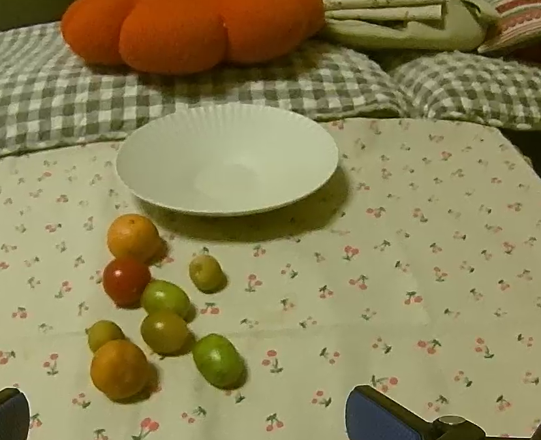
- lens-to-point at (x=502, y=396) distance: 28.7 cm
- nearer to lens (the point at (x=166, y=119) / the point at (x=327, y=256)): the point at (x=327, y=256)
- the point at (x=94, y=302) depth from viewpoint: 35.3 cm
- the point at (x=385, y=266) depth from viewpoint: 39.1 cm
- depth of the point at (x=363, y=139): 55.6 cm
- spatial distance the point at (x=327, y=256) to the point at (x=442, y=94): 34.5 cm
